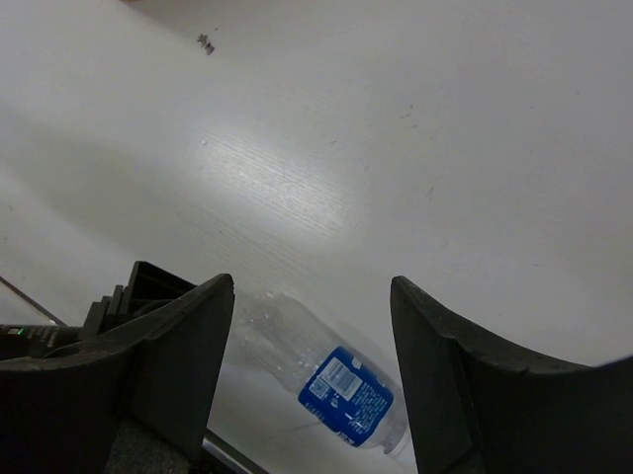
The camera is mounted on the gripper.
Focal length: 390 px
So how far is the point at <97, 210> from the point at <400, 118> in meters?
Around 0.380 m.

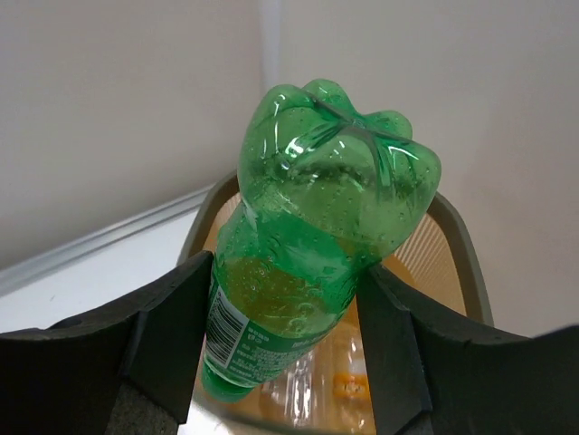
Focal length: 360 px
So how far is the point at <121, 109> from the point at <373, 234> in meters?
Around 0.601 m.

